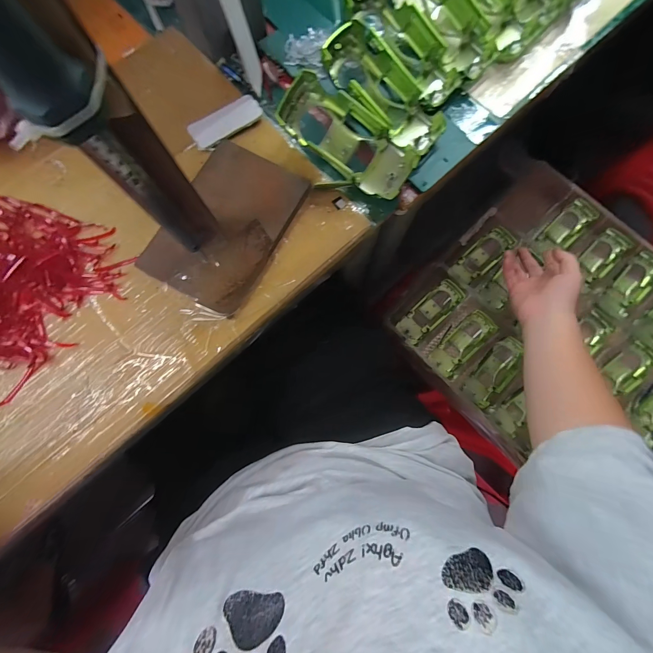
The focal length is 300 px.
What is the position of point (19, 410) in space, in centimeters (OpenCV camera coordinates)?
(-26.2, 7.2, 25.8)

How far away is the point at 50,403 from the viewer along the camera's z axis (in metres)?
0.260

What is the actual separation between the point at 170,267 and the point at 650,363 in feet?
2.514

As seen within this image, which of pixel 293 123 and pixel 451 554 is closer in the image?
pixel 451 554

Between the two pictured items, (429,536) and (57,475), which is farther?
(57,475)

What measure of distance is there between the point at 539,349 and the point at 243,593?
1.418 ft

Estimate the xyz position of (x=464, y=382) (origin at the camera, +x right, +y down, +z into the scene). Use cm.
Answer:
(25.4, 10.4, 55.7)

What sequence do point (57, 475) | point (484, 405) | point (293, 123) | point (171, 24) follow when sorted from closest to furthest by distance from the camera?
1. point (57, 475)
2. point (293, 123)
3. point (171, 24)
4. point (484, 405)

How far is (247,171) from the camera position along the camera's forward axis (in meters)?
0.290

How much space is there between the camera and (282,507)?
0.307 meters

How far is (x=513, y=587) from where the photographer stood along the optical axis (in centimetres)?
18.7

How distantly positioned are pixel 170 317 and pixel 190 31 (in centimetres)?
30.3

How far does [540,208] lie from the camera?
24.38 inches

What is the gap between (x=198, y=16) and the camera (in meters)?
0.281

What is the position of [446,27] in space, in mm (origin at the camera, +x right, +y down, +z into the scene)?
(131, -328, 331)

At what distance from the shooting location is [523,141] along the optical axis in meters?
0.864

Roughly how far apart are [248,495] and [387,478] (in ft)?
0.512

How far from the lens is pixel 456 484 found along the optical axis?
14.58 inches

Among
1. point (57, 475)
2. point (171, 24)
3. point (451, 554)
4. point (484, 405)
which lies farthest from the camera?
point (484, 405)

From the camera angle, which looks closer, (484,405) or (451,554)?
(451,554)

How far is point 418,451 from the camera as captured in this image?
379mm

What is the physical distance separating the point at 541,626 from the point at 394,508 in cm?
10.8

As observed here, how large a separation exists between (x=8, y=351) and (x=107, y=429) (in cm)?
11.5
